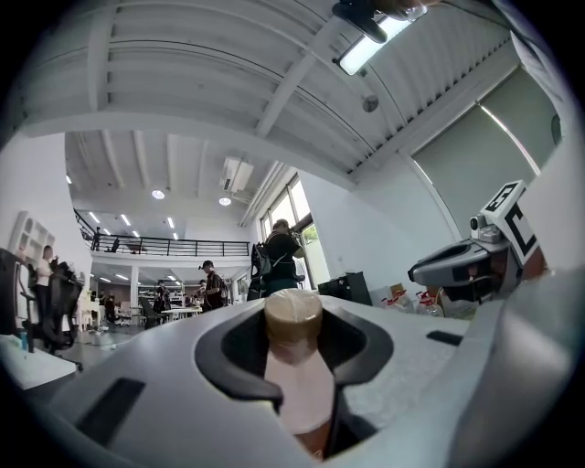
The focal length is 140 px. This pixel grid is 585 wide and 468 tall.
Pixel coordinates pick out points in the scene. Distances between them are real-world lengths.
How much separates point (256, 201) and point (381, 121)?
5.511 metres

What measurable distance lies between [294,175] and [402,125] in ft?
12.770

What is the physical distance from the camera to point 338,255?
286.4 cm

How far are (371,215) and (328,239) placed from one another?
111.2 centimetres

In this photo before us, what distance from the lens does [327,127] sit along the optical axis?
1.601 meters

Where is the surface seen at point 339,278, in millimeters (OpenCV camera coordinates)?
(714, 691, 1907)

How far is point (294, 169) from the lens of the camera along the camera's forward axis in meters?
4.822

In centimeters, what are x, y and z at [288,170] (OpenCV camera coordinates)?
(-9.7, -224.9, 481.4)

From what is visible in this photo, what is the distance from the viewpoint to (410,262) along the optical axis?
1717 millimetres

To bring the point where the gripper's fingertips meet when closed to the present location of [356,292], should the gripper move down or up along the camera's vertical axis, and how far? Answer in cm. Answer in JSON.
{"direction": "down", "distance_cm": 84.4}

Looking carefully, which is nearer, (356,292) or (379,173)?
(356,292)

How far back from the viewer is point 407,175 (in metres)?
1.788

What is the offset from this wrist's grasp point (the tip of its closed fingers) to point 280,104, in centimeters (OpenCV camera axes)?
(-11.6, -132.1, 97.3)

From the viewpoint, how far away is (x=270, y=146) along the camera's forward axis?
1482 mm

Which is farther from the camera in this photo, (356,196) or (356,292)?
(356,196)

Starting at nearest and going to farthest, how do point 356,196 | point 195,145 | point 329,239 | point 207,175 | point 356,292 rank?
point 356,292 → point 356,196 → point 329,239 → point 195,145 → point 207,175

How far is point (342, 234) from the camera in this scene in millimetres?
2828

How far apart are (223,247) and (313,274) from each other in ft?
15.120

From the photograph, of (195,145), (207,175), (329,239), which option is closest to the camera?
(329,239)

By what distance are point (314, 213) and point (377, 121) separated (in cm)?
240.8

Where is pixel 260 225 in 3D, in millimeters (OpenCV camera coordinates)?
(-1562, -323, 7045)

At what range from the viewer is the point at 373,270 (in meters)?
2.218

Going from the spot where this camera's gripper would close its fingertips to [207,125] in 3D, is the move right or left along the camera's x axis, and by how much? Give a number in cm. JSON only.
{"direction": "left", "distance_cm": 84.7}

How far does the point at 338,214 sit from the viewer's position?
2922 millimetres

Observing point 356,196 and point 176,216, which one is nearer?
point 356,196

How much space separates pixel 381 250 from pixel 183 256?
21.925ft

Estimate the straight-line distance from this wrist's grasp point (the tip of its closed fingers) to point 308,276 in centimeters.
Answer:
420.5
